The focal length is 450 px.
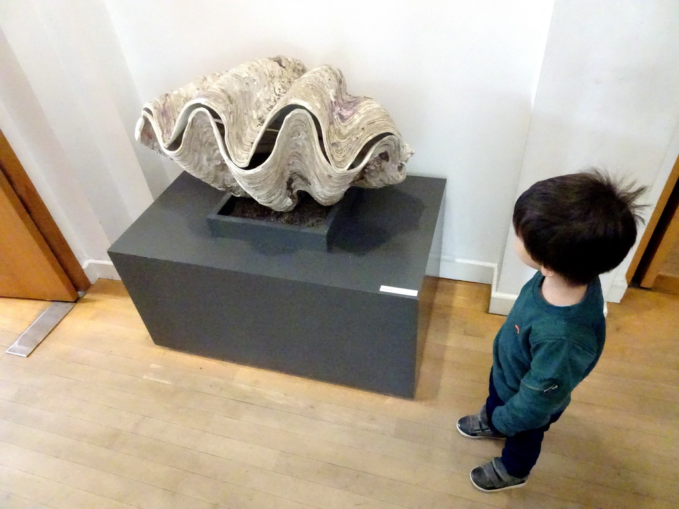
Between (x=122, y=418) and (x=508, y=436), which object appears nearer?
(x=508, y=436)

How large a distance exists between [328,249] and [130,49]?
3.00 ft

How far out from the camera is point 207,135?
1.06m

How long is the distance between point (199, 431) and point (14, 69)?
1.16 m

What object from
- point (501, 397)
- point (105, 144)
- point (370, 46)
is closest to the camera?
point (501, 397)

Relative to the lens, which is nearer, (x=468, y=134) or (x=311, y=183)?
(x=311, y=183)

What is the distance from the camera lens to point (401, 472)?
117cm

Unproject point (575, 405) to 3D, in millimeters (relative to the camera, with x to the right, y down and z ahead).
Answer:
(671, 430, 1284)

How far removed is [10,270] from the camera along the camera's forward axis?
5.41ft

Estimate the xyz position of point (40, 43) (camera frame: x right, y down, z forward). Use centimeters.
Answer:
(-82, -58, 123)

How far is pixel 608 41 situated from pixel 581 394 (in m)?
0.94

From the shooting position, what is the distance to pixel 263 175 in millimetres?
971

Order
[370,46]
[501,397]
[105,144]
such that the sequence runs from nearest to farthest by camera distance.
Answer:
1. [501,397]
2. [370,46]
3. [105,144]

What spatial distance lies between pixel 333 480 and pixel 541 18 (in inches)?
49.4

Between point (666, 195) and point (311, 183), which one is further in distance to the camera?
point (666, 195)

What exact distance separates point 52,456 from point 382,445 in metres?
0.93

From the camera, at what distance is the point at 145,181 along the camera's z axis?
1.54 m

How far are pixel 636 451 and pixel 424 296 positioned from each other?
681 mm

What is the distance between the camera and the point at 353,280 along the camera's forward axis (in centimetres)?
109

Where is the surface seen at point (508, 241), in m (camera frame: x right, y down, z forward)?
(0.50, -0.04, 1.35)

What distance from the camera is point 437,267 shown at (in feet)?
5.00

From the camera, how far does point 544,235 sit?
72 centimetres

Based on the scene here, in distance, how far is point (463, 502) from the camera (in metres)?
1.11
